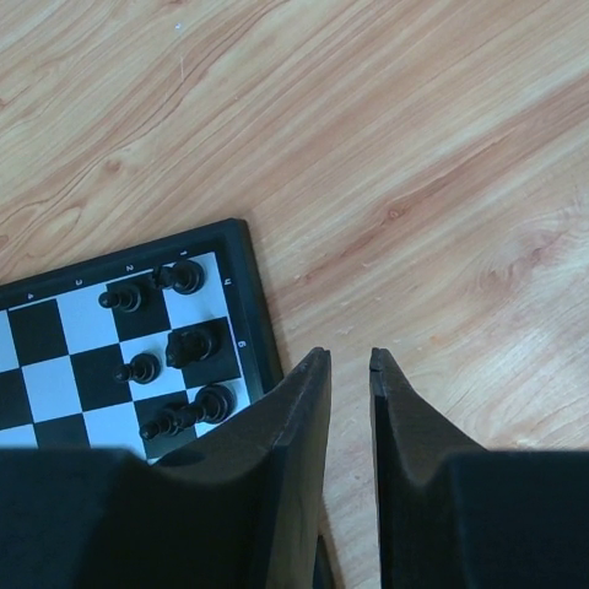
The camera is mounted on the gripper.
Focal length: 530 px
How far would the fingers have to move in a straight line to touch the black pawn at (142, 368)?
6.3 inches
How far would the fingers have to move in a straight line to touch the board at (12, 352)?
9.3 inches
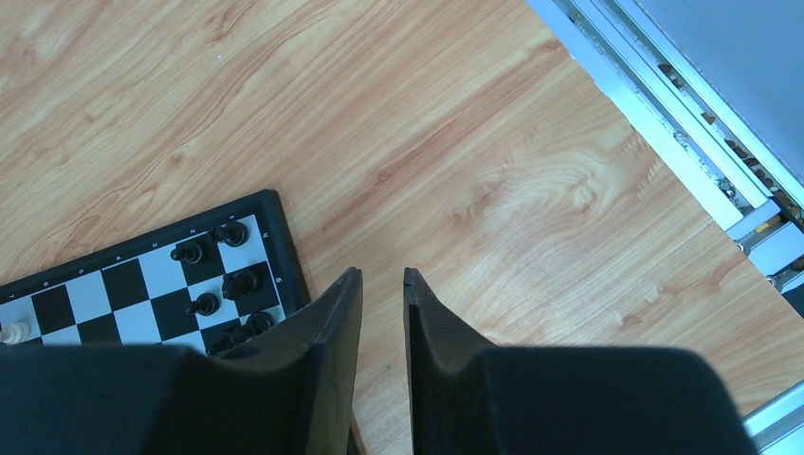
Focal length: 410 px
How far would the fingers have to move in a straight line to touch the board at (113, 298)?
9.9 inches
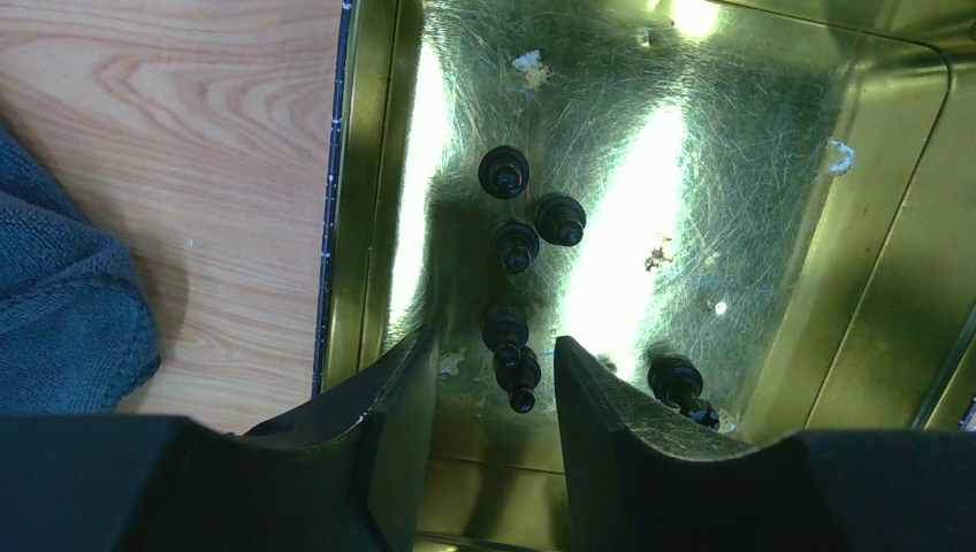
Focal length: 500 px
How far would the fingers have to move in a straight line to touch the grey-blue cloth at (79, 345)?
5.3 inches
